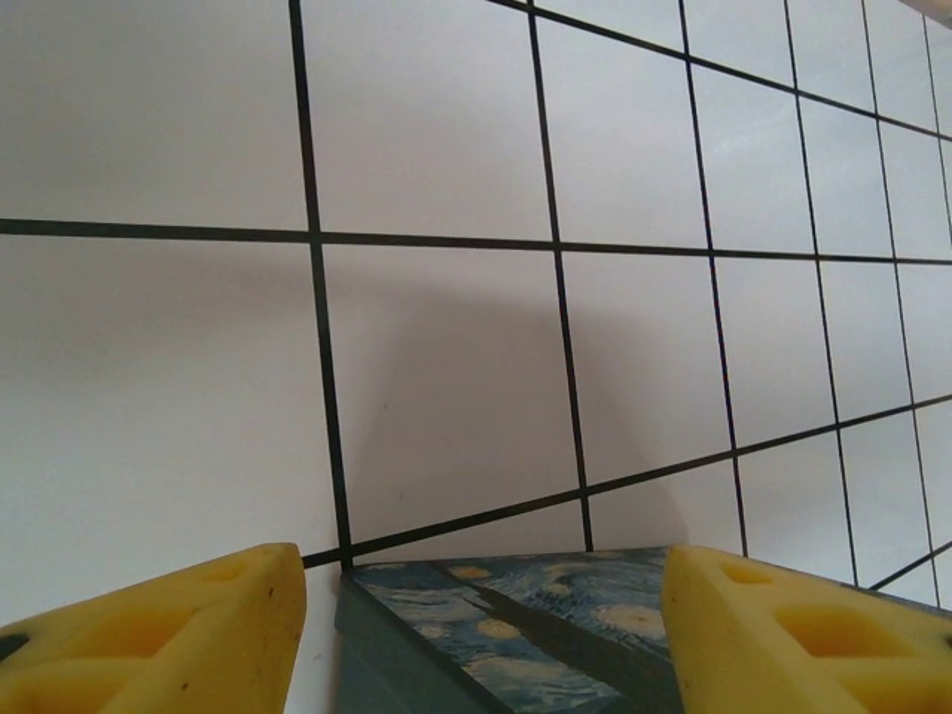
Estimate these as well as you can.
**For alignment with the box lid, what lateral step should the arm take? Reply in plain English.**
11 mm to the right to line up with the box lid.

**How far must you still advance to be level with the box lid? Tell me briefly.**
About 36 mm, forward only.

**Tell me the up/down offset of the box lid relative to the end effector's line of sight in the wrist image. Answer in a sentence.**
You need 53 mm down.

